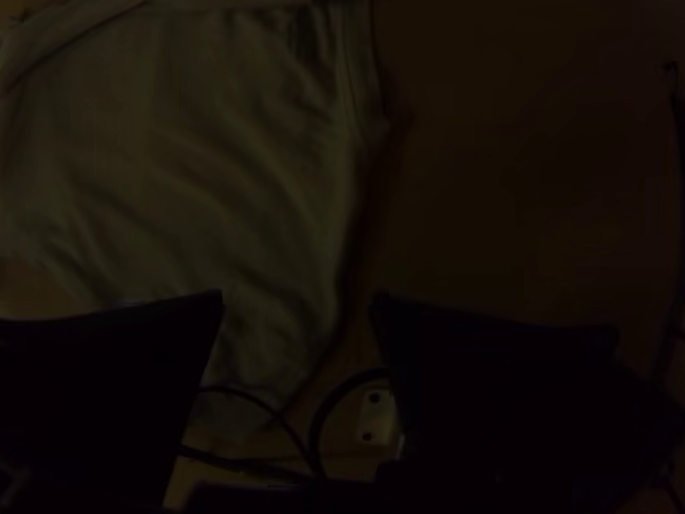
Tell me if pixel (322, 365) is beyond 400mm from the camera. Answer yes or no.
no
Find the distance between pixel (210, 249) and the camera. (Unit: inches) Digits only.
9
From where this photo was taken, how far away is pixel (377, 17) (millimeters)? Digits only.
191
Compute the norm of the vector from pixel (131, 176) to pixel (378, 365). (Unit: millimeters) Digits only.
246
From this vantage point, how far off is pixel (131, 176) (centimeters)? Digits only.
22
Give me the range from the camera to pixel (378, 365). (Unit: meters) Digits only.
0.23
